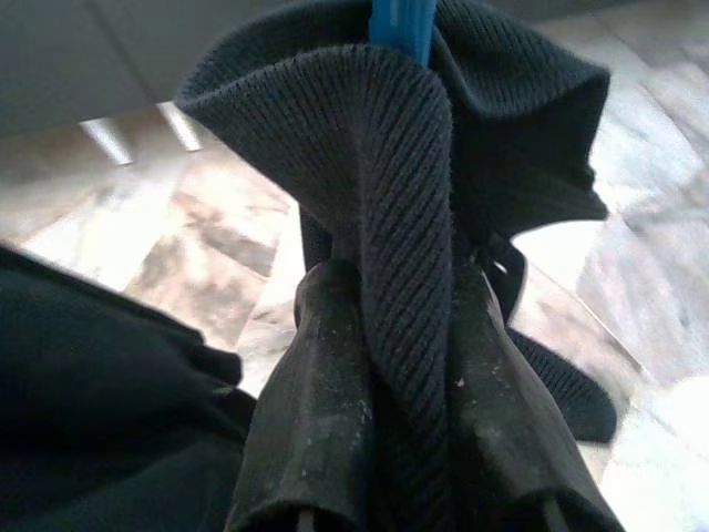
Prompt: How far off is the black garment seen at (389, 222) from the spot at (74, 78) (mm)?
Response: 1032

Prompt: please estimate depth for the black garment seen at (389, 222)
Report lengths in mm.
Response: 60

Prompt: Give me the direct distance from the spot at (123, 170) to the spot at (234, 54). Report lengths in mm.
Response: 1180

Prompt: Checking: how far is the spot at (123, 170) from my camera right now (mm)?
Response: 1093

Prompt: Which is nearer in depth, the spot at (74, 78) or the spot at (384, 284)?
Response: spot at (384, 284)

